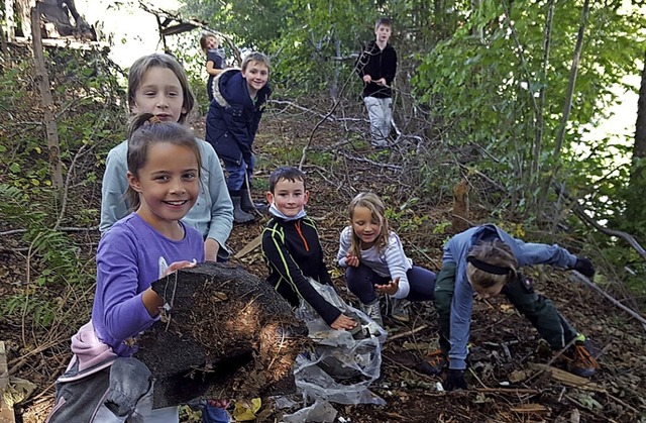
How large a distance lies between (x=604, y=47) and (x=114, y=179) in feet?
14.5

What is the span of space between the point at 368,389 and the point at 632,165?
333cm

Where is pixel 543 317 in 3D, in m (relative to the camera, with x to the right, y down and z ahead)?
(1.57, 0.75, 3.61)

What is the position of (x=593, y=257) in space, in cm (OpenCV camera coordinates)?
(248, 43, 466)

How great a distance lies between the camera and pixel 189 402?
1603 mm

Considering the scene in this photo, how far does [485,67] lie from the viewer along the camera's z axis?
189 inches

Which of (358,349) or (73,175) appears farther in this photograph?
(73,175)

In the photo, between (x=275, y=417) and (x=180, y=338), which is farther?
(x=275, y=417)

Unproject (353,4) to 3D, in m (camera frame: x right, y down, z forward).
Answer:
(0.59, -3.98, 9.76)

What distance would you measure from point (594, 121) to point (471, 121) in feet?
3.90

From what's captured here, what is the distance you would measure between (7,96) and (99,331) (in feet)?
17.8

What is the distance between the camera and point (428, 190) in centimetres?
635

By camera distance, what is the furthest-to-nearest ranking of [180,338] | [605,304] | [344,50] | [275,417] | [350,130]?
[344,50]
[350,130]
[605,304]
[275,417]
[180,338]

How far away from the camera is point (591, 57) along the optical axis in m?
4.67

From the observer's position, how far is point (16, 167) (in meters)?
5.12

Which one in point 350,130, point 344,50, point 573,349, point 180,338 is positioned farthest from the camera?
point 344,50

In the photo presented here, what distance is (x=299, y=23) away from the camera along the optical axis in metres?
11.2

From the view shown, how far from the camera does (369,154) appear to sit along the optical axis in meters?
7.78

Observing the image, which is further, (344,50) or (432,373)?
(344,50)

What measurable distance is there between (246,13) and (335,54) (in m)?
3.25

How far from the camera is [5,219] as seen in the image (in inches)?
172

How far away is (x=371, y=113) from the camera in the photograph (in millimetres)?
8352

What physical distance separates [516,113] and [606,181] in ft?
3.46
